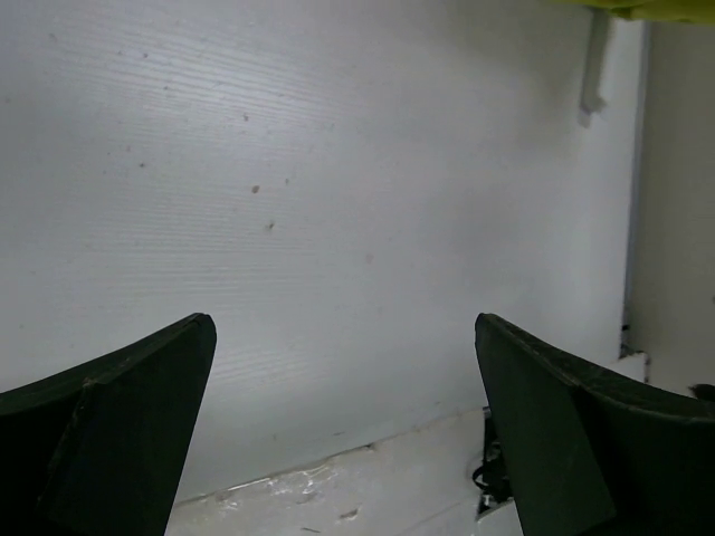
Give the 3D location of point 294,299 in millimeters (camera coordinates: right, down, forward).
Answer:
(-48, 19, 320)

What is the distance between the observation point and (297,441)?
0.332 meters

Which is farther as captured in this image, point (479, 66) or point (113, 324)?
point (479, 66)

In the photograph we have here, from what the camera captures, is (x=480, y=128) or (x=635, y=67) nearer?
(x=480, y=128)

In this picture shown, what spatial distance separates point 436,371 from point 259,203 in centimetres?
23.1

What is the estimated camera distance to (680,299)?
2.119ft

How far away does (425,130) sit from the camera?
38.0cm

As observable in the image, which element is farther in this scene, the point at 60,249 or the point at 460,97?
the point at 460,97

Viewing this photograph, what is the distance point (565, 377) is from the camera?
8.7 cm

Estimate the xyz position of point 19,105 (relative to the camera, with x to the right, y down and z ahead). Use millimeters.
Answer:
(-172, -85, 218)

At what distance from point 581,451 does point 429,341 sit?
1.079ft

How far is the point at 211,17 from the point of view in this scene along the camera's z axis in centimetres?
26.8

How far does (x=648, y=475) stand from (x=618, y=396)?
15 millimetres

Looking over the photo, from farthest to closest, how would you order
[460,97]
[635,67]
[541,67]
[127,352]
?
[635,67]
[541,67]
[460,97]
[127,352]

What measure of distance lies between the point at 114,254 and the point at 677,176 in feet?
2.420

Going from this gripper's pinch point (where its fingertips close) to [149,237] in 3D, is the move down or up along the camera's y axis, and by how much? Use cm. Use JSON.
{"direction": "up", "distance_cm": 3.8}

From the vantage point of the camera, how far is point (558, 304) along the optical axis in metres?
0.533

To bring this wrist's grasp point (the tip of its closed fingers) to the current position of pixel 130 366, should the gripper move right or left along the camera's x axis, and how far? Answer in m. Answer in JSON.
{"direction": "left", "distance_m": 0.045}

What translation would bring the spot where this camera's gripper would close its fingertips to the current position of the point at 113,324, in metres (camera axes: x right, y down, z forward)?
(-0.138, 0.013, 0.102)

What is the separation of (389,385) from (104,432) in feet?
1.027

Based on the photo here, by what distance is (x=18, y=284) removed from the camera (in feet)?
0.736

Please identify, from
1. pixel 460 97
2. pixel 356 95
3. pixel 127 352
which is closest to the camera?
pixel 127 352

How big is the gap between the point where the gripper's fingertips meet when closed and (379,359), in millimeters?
231

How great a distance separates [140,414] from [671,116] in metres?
0.792

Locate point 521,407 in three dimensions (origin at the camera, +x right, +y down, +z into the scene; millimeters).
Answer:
(40, 33, 108)

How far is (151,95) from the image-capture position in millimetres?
253

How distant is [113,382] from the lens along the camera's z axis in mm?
89
